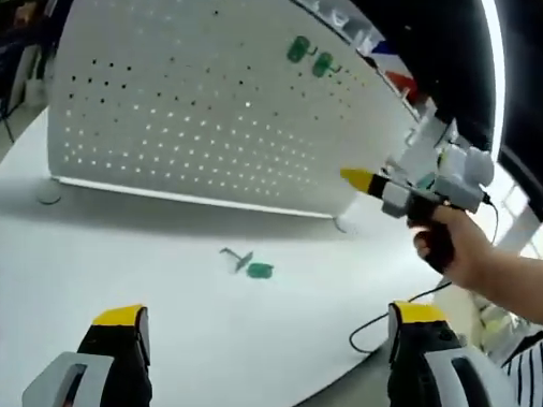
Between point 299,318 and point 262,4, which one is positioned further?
point 299,318

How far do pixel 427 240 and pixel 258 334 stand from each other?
0.251 meters

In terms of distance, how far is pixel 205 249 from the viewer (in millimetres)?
346

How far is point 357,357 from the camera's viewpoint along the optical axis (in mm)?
313

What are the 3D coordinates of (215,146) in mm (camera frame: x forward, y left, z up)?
(348, 90, 91)

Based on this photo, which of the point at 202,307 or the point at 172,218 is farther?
the point at 172,218

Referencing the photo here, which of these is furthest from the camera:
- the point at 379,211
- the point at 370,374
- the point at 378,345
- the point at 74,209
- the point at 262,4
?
the point at 379,211

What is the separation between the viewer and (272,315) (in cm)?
31.4

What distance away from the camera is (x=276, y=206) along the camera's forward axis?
0.517 m

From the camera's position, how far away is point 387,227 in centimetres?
87.4

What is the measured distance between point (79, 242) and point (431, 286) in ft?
3.395

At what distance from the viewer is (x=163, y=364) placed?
18.5 centimetres

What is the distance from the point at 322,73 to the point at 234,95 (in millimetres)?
147

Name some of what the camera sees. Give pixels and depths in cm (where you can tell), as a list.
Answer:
- round white table (134, 292): 23.1 cm
- white perforated mounting plate (188, 99): 27.6 cm
- cable (352, 335)

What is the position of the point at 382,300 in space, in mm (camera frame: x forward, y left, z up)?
(474, -272, -235)

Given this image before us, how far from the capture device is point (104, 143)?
0.261 m

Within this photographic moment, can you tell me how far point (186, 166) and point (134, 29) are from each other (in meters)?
0.233

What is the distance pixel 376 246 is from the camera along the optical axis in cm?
67.1
